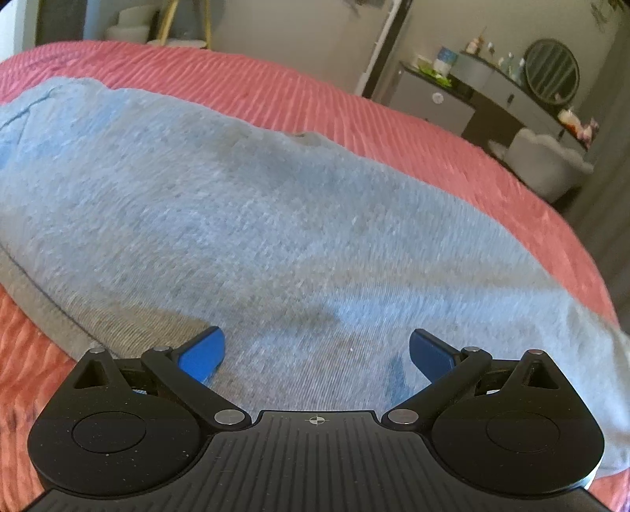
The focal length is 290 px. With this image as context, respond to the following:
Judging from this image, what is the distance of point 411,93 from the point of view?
3.897ft

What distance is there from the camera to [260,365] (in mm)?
121

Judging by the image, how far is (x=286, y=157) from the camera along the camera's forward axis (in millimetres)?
202

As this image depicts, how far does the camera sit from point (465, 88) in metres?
1.172

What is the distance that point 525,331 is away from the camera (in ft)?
0.598

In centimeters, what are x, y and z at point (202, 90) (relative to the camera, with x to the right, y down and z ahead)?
(-16.1, -24.0, 35.0)

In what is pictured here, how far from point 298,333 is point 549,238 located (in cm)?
51.4

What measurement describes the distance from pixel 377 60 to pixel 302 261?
1.508m

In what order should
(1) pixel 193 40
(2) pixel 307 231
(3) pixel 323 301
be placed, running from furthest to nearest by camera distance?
(1) pixel 193 40 > (2) pixel 307 231 > (3) pixel 323 301

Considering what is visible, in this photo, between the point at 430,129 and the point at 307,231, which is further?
the point at 430,129

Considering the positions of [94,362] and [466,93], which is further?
[466,93]

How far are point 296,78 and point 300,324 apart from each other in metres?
0.453

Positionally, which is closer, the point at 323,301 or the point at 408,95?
the point at 323,301

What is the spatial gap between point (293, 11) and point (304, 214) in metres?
1.815

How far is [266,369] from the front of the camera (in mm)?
120

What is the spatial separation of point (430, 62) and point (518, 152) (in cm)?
69.8

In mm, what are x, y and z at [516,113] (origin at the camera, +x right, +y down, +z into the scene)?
(1007, -730, 1089)

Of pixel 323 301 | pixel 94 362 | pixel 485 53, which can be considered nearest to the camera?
pixel 94 362

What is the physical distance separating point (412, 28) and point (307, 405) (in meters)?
1.801

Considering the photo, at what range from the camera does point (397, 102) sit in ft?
4.031

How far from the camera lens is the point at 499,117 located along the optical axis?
45.61 inches

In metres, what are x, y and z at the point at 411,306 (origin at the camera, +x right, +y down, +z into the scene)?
(0.056, 0.028, 0.165)

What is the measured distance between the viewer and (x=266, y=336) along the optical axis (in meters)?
0.129
